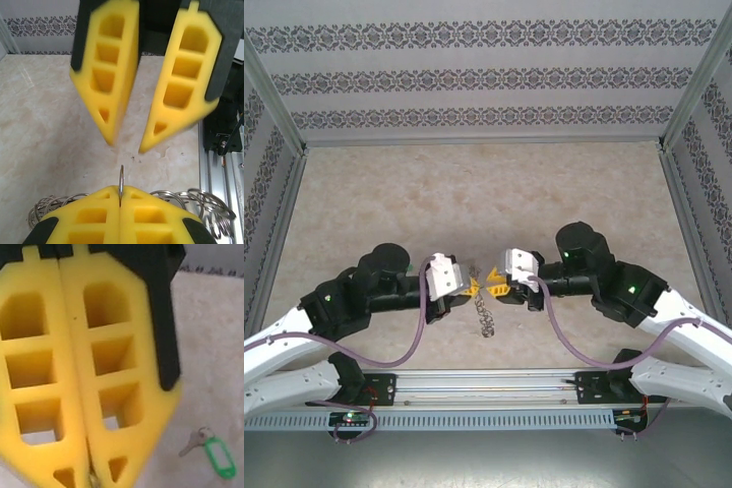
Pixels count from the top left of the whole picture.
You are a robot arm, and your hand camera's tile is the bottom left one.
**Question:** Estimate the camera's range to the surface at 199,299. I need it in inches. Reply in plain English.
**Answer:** From where the picture was taken, the surface at 199,299 is about 26.1 in away.

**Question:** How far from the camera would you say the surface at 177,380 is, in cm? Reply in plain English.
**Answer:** The surface at 177,380 is at a depth of 11.0 cm.

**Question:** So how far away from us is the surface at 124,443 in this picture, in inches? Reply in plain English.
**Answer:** The depth of the surface at 124,443 is 4.2 in.

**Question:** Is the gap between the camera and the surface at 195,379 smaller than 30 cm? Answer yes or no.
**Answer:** No.

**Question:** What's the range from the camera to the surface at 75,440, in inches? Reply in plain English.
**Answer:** The z-distance from the camera to the surface at 75,440 is 4.0 in.

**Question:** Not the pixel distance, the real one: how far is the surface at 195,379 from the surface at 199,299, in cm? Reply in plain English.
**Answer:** A straight line from the surface at 195,379 to the surface at 199,299 would be 16.3 cm long.

